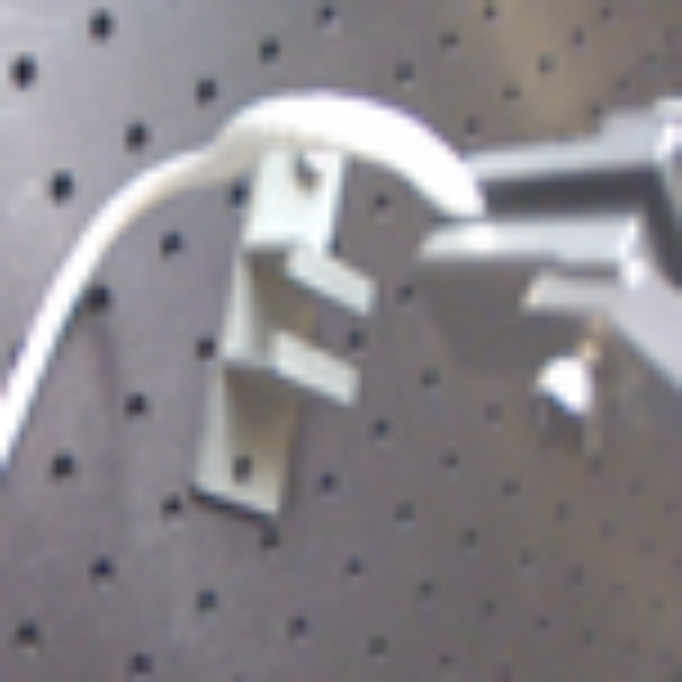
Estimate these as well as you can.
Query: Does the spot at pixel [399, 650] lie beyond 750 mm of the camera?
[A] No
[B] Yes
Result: [A]
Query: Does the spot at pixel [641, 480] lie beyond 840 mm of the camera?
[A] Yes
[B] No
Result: [B]
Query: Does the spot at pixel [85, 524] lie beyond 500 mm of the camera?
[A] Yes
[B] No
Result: [B]
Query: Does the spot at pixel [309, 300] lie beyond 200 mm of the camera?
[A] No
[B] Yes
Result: [B]
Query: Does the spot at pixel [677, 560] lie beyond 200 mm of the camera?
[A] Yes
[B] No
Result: [A]
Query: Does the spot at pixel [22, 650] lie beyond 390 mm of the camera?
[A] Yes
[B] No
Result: [B]
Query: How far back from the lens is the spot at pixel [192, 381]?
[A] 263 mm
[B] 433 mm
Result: [A]
